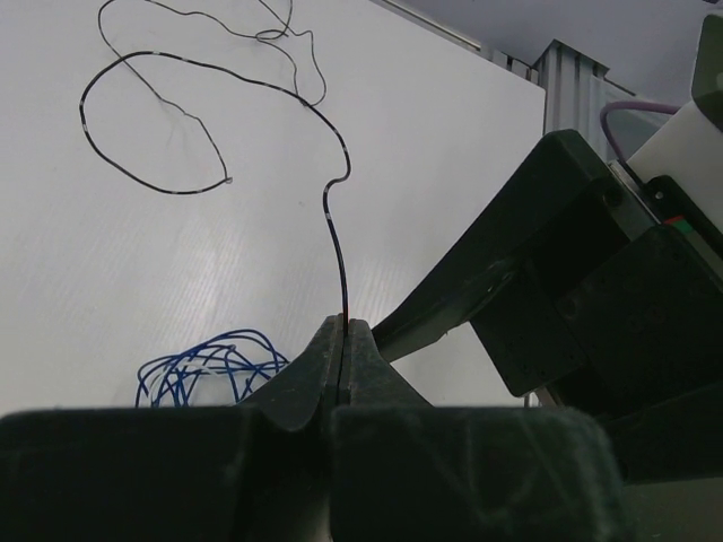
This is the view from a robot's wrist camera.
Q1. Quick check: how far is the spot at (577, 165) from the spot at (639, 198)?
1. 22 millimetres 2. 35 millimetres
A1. 1

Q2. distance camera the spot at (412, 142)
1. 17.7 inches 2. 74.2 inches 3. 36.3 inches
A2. 1

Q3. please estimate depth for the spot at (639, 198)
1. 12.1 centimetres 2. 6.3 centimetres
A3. 1

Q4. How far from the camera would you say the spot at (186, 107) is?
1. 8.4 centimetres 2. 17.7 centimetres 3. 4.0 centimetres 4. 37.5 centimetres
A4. 4

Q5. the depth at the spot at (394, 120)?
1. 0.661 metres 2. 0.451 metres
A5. 2

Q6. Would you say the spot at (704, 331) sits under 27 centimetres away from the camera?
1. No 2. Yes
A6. 2

